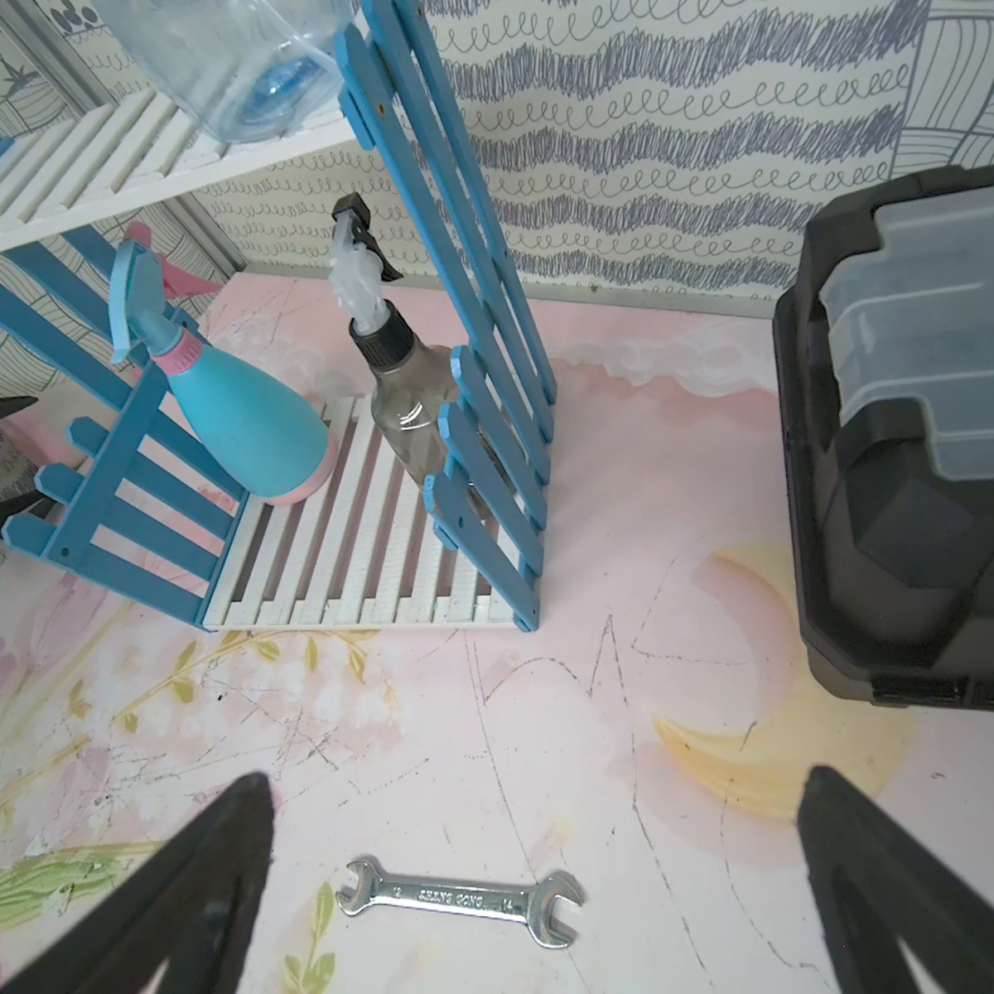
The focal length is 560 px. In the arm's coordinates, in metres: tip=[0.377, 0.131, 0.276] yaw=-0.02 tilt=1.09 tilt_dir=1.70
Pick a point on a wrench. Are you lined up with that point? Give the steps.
Wrench: pixel (523, 905)
Going straight down, the gripper lands at: (661, 873)
Gap right in the picture ~ -0.078 m
Gap up in the picture ~ -0.015 m
Picture right, in the arm's axes = (cos(yaw), sin(yaw)) = (cos(-0.02), sin(-0.02)) = (1.000, -0.020)
Picture up, in the arm's axes = (-sin(yaw), cos(yaw)) = (0.020, 1.000)
Move = gap right * picture right + gap up * picture up = -0.078 * (1.000, -0.020) + (-0.015) * (0.020, 1.000) = (-0.078, -0.013) m
Target = tip + move = (0.377, 0.131) + (-0.078, -0.013) = (0.299, 0.118) m
Distance to move = sqrt((-0.078)**2 + (-0.013)**2) = 0.079 m
Lined up (within 0.02 m)? 0.079 >= 0.02, so no
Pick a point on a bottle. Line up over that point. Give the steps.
Bottle: pixel (258, 426)
Going straight down, the gripper lands at: (661, 873)
Gap right in the picture ~ -0.265 m
Gap up in the picture ~ 0.268 m
Picture right, in the arm's axes = (cos(yaw), sin(yaw)) = (cos(-0.02), sin(-0.02)) = (1.000, -0.020)
Picture up, in the arm's axes = (-sin(yaw), cos(yaw)) = (0.020, 1.000)
Move = gap right * picture right + gap up * picture up = -0.265 * (1.000, -0.020) + 0.268 * (0.020, 1.000) = (-0.260, 0.273) m
Target = tip + move = (0.377, 0.131) + (-0.260, 0.273) = (0.117, 0.404) m
Distance to move = sqrt((-0.260)**2 + 0.273**2) = 0.377 m
Lined up before moving (within 0.02 m)? 0.377 >= 0.02, so no
